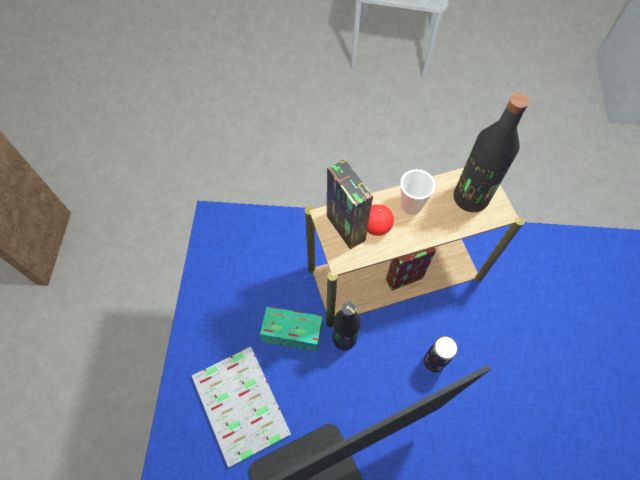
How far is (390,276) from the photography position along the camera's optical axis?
131.5 centimetres

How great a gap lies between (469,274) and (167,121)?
1.909m

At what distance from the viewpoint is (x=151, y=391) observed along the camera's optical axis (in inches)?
84.19

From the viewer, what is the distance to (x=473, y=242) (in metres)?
1.422

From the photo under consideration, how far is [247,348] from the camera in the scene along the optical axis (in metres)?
1.285

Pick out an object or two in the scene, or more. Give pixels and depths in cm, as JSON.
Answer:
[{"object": "book", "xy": [240, 406], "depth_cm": 122.7}, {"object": "cup", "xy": [416, 188], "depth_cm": 109.4}]

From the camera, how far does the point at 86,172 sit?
8.498 feet

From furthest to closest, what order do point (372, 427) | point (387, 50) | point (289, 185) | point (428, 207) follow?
1. point (387, 50)
2. point (289, 185)
3. point (428, 207)
4. point (372, 427)

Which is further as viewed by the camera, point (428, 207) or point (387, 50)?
point (387, 50)

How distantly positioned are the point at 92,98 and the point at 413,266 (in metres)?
2.231

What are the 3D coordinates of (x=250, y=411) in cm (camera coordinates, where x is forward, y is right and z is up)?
(122.2, -15.9, -39.1)

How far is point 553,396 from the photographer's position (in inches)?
49.16

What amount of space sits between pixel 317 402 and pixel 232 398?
0.645ft

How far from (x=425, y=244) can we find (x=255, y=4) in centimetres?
250.8

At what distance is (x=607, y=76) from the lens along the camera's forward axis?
2.757 meters

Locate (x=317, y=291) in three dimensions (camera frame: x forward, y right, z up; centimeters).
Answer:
(136.2, -0.6, -13.1)

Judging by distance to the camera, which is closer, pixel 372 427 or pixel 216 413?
pixel 372 427

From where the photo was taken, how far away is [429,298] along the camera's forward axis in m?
1.354
